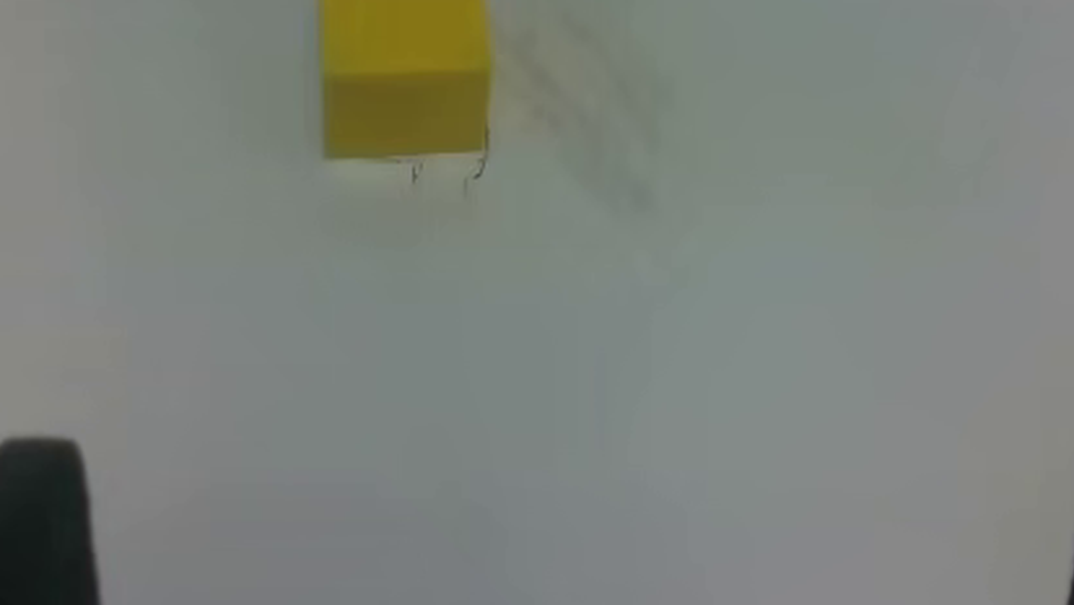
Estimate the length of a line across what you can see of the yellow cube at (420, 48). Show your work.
Real span: about 3.7 cm
Edge pixels: (322, 48), (489, 48)
Apparent span = 489 - 322 = 167 px
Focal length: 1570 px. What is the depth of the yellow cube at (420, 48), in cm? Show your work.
Depth = focal length * real span / apparent span = 1570 * 3.7 / 167 = 34.8 cm
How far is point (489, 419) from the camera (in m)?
0.35
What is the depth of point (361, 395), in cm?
35.2
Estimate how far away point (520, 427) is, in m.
0.35
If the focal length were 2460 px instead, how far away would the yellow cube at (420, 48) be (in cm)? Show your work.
Depth = focal length * real span / apparent span = 2460 * 3.7 / 167 = 54.5 cm
